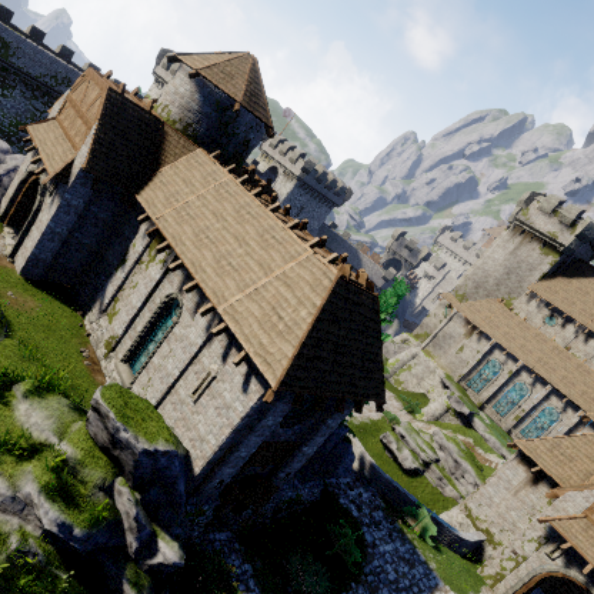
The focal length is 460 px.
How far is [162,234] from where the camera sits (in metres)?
18.6

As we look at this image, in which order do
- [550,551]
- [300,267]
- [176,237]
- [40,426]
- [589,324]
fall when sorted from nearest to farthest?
1. [40,426]
2. [300,267]
3. [176,237]
4. [550,551]
5. [589,324]

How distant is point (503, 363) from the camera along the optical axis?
47.3m

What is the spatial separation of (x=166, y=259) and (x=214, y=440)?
7.34 m

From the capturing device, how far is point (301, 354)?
13928 mm

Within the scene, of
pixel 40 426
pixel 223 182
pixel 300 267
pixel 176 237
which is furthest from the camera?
pixel 223 182

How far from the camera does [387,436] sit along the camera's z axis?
35.7m

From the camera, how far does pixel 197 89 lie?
67.6 feet

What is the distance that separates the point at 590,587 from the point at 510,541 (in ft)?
11.1

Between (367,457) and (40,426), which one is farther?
(367,457)

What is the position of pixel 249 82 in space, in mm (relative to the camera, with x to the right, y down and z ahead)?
(-2404, -10525, 21614)

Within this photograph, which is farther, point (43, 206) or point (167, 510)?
point (43, 206)

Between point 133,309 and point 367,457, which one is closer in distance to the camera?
point 133,309

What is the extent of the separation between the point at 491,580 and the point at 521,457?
268 inches

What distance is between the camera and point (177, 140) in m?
20.8

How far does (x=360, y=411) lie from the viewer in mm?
17431

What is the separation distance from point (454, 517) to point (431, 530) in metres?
5.83

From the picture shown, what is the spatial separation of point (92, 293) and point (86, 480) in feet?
34.4

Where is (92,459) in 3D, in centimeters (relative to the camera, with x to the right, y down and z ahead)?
(-579, 452, 1247)

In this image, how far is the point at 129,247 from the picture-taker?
768 inches

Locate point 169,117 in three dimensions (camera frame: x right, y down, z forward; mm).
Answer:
(-6239, -8712, 21093)

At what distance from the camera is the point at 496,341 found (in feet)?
156

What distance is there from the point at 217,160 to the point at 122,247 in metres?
6.29
